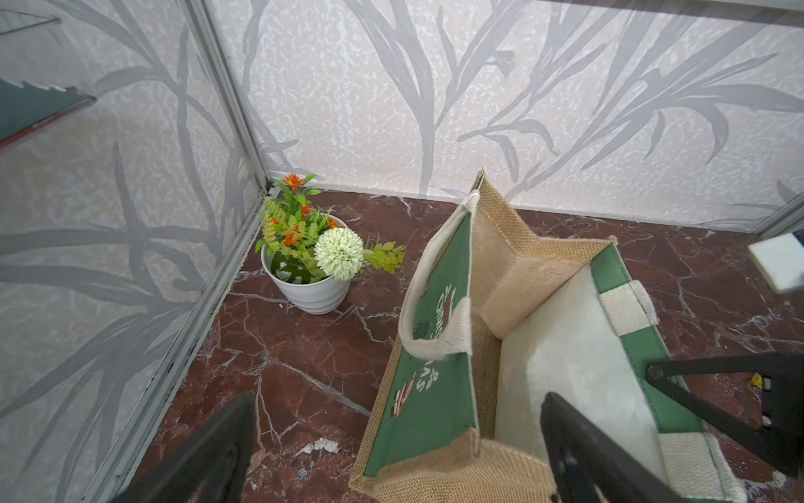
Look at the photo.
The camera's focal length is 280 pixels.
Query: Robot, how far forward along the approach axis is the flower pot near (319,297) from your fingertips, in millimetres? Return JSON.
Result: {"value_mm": 269}
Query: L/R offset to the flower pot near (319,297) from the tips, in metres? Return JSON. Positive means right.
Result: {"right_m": -0.115}
